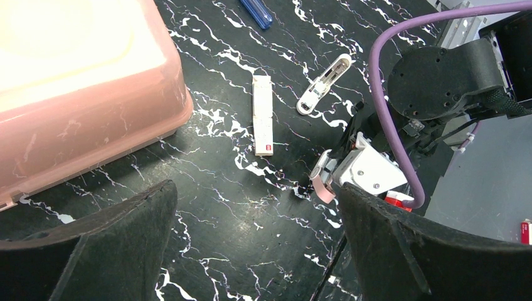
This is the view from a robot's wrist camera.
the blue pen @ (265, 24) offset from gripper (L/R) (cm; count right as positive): 0.9
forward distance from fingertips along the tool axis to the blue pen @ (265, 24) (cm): 36.4
